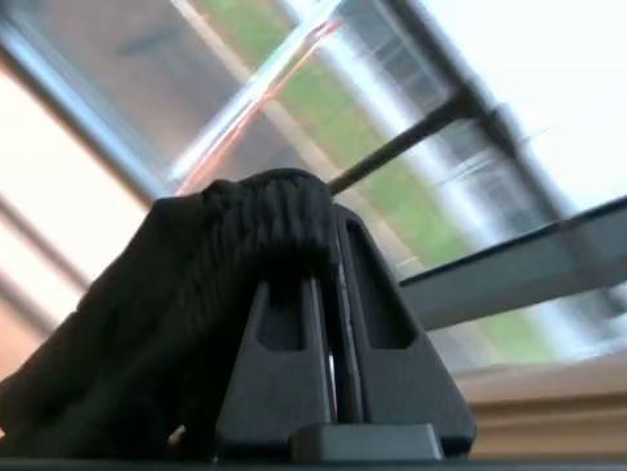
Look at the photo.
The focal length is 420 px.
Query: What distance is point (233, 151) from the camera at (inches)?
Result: 51.3 in.
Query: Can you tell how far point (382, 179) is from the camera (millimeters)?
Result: 1137 mm.
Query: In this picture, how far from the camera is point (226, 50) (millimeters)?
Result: 1095 mm.
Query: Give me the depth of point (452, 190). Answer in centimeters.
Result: 107.8 cm.
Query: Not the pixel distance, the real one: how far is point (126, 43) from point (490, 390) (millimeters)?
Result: 1390 mm.
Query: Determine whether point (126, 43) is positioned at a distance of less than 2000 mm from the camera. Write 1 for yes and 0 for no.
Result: 1
